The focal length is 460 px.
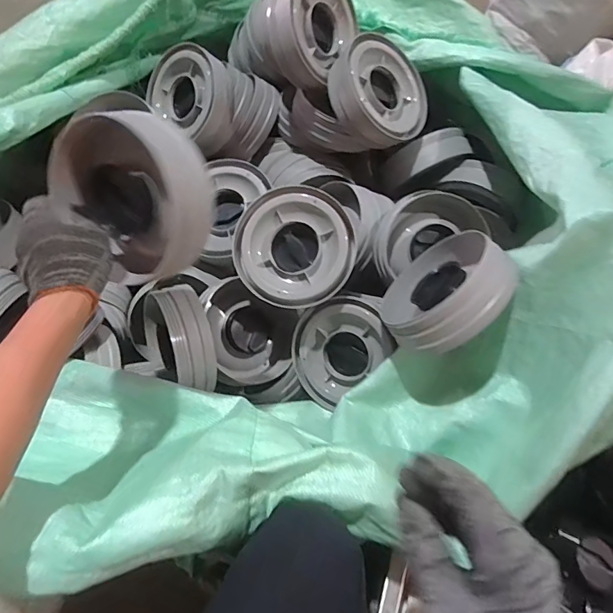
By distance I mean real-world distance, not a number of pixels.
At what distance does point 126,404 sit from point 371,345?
325 mm

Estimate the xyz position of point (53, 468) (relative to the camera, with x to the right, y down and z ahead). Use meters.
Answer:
(-0.273, 0.175, 0.499)

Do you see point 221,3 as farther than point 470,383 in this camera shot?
Yes

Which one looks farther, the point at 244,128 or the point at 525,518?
the point at 244,128

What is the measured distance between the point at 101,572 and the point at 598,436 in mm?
469

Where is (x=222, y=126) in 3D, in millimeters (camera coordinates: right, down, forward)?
(-135, -290, 745)

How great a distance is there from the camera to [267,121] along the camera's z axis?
0.77 m

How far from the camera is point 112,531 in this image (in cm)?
37.4

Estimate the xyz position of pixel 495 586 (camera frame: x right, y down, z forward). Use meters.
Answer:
(0.094, 0.139, 0.229)

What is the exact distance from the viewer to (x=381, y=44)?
66.6 cm

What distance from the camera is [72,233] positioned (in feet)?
1.38

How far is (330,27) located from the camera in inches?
26.86

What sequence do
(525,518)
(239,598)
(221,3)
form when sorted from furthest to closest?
1. (221,3)
2. (525,518)
3. (239,598)

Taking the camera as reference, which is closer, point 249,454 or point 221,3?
point 249,454

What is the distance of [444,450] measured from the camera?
0.56 meters

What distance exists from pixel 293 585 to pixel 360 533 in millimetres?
95

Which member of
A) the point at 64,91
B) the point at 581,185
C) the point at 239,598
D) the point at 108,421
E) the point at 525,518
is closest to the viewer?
the point at 239,598

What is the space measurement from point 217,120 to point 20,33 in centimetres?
33.4

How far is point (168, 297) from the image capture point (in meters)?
0.62

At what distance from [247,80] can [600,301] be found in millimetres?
615

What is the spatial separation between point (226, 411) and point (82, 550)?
216mm

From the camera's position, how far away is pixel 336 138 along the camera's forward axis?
2.271 ft

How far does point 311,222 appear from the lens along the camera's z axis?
61.0 centimetres
